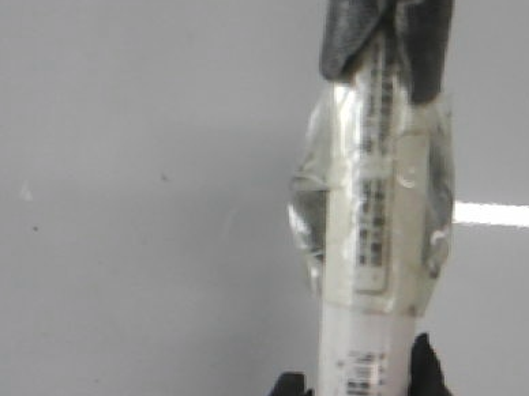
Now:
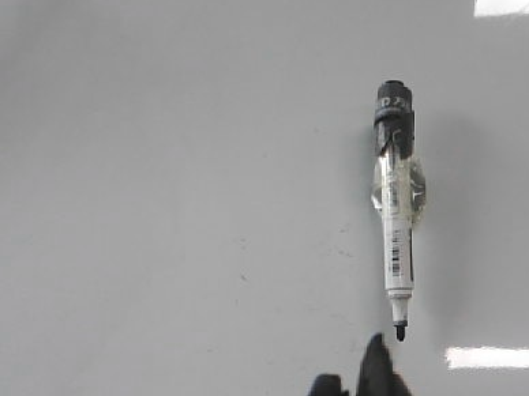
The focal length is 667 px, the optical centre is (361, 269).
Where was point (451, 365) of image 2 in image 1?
out of view
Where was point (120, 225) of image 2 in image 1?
out of view
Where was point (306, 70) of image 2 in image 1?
[197, 104]
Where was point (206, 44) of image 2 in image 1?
out of view
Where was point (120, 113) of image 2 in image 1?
out of view
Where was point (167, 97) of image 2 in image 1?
out of view
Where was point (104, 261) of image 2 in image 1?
out of view
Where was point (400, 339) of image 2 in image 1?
out of view
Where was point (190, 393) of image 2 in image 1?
out of view
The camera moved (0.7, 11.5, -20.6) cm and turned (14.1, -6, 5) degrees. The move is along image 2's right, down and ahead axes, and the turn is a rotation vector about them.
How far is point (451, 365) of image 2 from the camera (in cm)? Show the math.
Same point in image 1: out of view, so can't triangulate
Estimated depth ~ 34.4 cm
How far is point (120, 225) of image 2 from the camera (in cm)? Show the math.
Same point in image 1: out of view, so can't triangulate
Estimated depth ~ 36.6 cm
